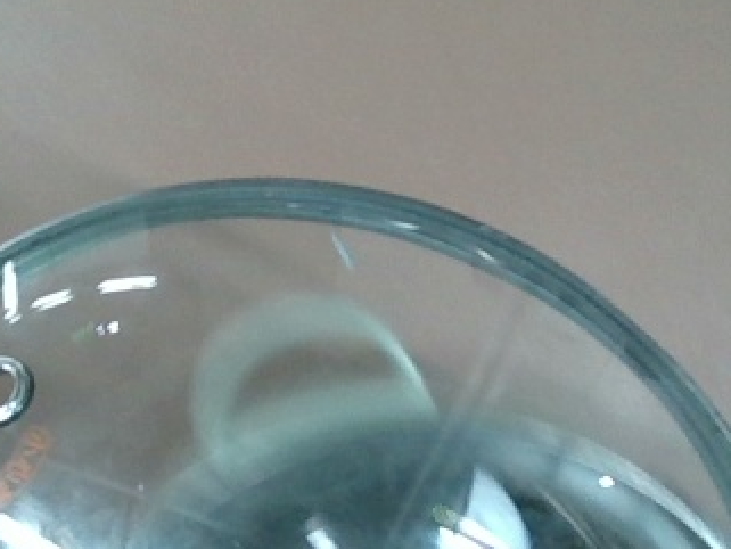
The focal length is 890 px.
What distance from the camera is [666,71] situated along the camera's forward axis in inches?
15.88

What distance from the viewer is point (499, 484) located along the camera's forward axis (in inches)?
8.04

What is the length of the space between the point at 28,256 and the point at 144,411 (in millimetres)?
44

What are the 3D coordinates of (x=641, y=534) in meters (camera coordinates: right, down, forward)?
(0.063, 0.060, 0.202)

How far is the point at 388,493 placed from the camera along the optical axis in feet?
0.67

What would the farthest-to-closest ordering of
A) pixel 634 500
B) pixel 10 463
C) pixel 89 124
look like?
pixel 89 124, pixel 634 500, pixel 10 463

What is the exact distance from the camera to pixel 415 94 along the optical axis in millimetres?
396

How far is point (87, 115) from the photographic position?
1.270 feet

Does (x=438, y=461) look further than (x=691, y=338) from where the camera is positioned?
No

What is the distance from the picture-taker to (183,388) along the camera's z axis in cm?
20.6

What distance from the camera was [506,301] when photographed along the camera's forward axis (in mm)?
379

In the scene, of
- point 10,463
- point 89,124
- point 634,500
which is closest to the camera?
point 10,463

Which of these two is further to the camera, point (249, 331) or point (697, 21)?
point (697, 21)

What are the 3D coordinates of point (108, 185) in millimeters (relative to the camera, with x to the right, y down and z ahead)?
(-113, -38, 387)

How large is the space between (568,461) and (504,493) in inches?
0.74

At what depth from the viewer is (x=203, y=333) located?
213 mm

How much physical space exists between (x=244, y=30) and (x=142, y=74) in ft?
0.16

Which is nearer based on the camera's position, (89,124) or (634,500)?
(634,500)

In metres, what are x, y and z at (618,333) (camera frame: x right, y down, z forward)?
(0.056, 0.014, 0.200)

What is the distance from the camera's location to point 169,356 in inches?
8.20

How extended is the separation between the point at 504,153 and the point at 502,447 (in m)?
0.21

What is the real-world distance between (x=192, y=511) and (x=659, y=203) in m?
0.28
